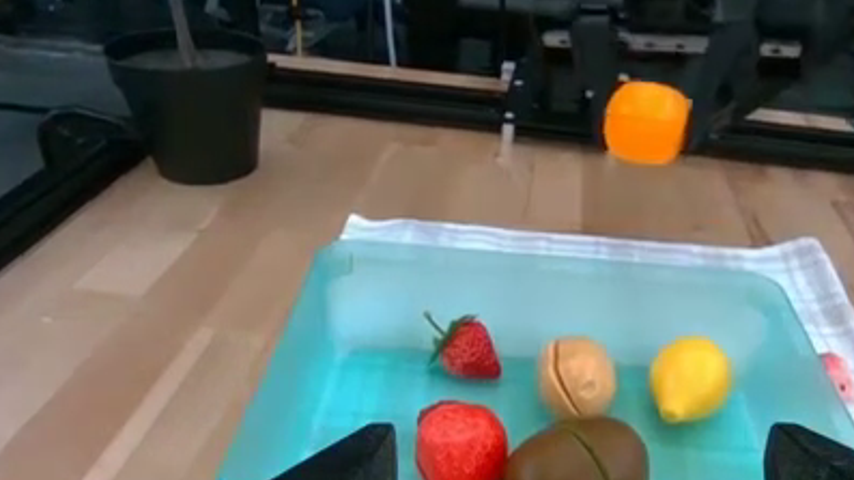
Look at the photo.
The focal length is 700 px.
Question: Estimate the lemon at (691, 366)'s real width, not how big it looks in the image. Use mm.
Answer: 43 mm

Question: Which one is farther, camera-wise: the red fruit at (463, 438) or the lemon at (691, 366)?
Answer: The lemon

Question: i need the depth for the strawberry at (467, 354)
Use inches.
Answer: 15.2 in

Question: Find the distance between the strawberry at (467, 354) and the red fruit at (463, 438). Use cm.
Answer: 8.8 cm

